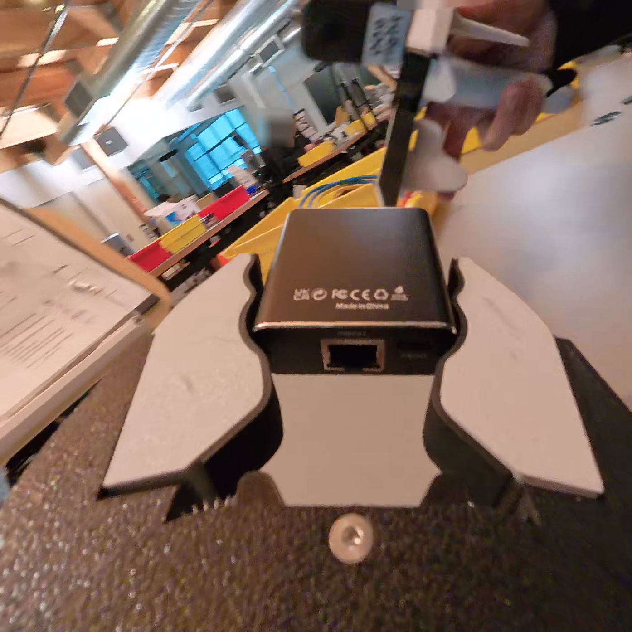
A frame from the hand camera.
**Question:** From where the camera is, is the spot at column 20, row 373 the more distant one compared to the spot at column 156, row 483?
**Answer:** Yes

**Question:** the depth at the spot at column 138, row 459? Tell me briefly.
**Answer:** It's 6.8 centimetres away.

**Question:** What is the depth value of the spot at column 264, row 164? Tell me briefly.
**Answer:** Roughly 393.8 centimetres.

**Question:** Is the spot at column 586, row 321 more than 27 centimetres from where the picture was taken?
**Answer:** No

